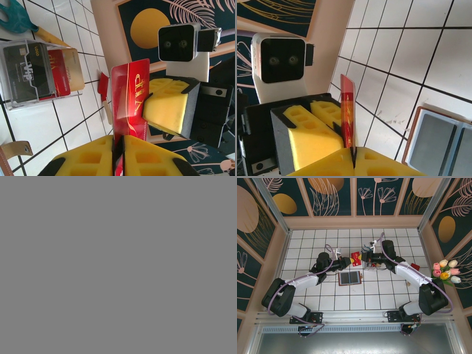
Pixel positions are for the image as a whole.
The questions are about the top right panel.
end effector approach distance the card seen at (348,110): 6 millimetres
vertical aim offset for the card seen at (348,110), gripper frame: up: 24 millimetres
